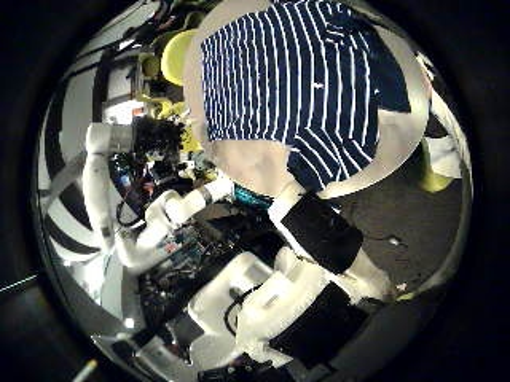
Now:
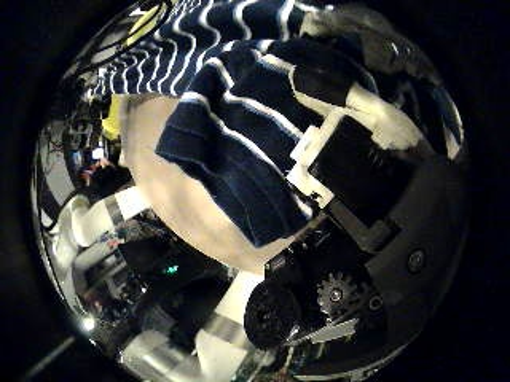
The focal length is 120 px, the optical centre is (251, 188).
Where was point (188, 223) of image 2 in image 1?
[274, 180]
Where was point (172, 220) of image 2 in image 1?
[262, 184]
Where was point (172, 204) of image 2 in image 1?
[264, 173]
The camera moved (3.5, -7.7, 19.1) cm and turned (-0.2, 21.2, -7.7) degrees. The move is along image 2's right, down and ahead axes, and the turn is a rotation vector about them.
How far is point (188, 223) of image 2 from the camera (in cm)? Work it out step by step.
Match in image 1: (274, 180)
Lens distortion: too large to triangulate
Depth ≈ 16.9 cm
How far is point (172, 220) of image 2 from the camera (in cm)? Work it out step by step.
Match in image 1: (262, 184)
Lens distortion: too large to triangulate
Depth ≈ 19.4 cm
